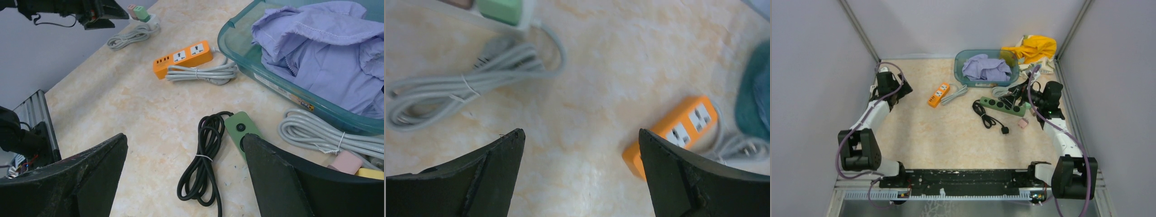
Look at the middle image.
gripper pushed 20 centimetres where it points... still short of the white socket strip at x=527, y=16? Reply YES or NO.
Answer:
NO
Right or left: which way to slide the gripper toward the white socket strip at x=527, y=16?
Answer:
left
